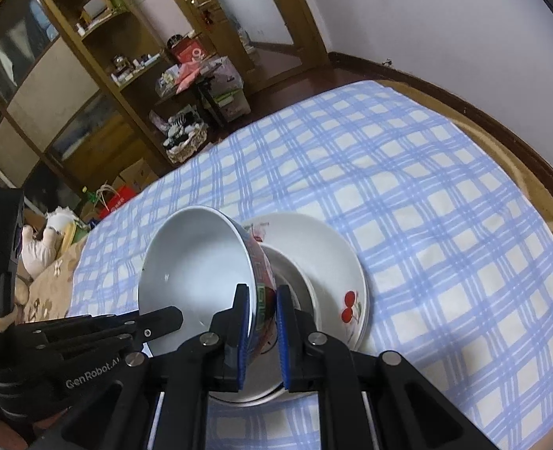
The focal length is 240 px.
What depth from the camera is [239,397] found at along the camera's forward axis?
0.137 meters

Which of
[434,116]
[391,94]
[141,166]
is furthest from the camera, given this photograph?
[141,166]

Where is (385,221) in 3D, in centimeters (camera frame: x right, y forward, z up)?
(12.1, 24.9, 0.4)

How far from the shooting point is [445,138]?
0.944ft

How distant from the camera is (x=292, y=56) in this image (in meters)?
2.017

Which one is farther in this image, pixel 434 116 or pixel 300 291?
pixel 434 116

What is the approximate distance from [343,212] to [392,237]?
0.066 metres

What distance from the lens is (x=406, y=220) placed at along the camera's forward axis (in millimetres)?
239

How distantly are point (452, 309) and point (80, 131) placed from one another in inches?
72.87

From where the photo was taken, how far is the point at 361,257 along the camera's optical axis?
0.240 m

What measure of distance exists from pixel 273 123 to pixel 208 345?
46.3 centimetres

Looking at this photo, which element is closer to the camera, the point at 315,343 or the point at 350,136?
the point at 315,343

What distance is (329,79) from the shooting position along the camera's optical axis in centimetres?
159.6

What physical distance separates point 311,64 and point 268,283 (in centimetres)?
221.3

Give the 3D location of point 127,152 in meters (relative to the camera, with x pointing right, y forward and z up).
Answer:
(-0.954, 1.309, 0.478)

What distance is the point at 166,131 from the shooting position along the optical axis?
134.6cm

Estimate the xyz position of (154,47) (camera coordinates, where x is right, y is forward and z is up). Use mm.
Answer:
(-732, 1062, 1113)

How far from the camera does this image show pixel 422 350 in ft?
0.517

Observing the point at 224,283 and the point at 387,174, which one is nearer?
the point at 224,283

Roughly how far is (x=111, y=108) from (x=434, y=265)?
1.644 meters

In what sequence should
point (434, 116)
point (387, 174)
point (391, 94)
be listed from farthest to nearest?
1. point (391, 94)
2. point (434, 116)
3. point (387, 174)

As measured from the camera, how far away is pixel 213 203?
0.389 m

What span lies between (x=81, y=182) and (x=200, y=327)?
5.901 ft
